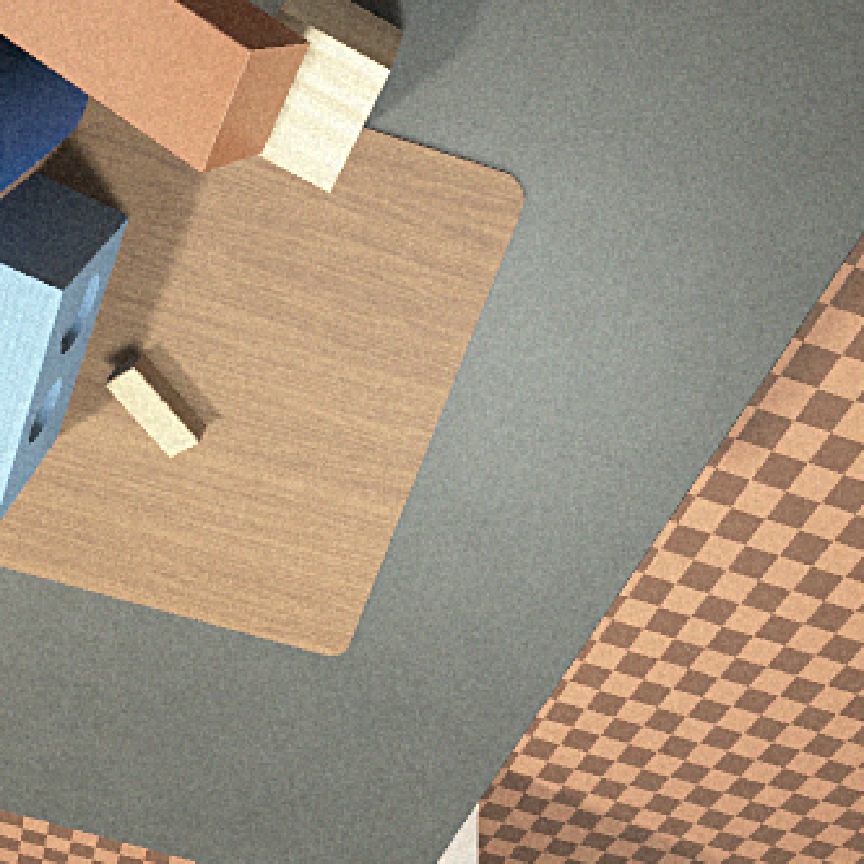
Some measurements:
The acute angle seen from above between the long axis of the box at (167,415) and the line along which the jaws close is 56°.
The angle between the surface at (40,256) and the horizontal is 90°.
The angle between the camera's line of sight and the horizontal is 55°.
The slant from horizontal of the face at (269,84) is 73°.
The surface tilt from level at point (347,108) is 0°.
